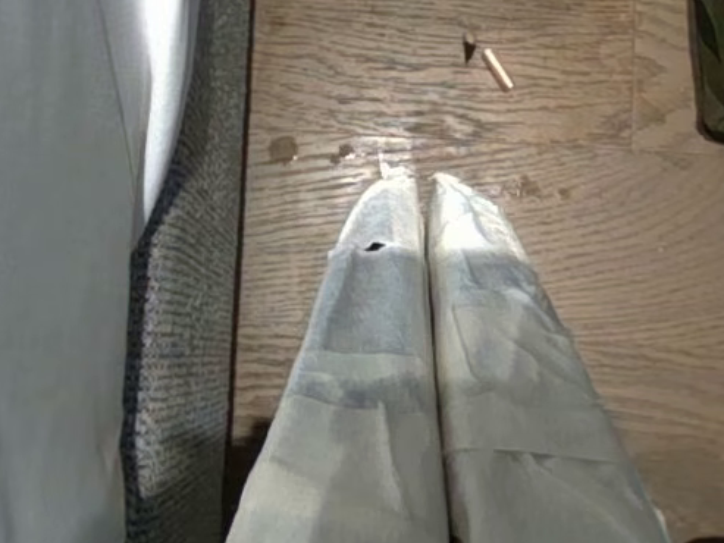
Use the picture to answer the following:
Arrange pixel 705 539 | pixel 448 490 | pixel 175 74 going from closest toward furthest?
1. pixel 448 490
2. pixel 175 74
3. pixel 705 539

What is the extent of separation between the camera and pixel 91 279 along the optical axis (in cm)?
23.6

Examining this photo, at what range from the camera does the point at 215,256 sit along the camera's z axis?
17.52 inches

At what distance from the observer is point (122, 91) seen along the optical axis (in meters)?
0.260

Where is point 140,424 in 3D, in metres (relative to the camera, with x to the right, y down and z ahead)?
(-0.076, 0.052, 0.324)

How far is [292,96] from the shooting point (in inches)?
25.92

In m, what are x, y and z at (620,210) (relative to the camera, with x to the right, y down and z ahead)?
(0.176, -0.042, 0.657)

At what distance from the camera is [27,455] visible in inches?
7.52

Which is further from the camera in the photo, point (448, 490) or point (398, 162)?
point (398, 162)

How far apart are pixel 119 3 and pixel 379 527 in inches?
8.12

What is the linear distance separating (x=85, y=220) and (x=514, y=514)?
175 mm

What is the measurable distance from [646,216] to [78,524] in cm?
51.8

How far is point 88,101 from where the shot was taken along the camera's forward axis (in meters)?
0.229

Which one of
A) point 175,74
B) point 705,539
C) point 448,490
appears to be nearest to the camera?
point 448,490

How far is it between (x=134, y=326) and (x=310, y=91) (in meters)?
0.372

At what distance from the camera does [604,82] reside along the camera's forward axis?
26.13 inches

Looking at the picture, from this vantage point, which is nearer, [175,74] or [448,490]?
[448,490]

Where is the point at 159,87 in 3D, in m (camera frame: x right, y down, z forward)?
(-0.062, -0.056, 0.286)

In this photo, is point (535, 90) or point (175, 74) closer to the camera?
point (175, 74)

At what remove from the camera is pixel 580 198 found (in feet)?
2.156

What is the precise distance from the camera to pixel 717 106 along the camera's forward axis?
638 millimetres

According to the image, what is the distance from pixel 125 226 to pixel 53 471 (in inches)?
3.36

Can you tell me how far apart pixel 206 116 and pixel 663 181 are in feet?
1.248
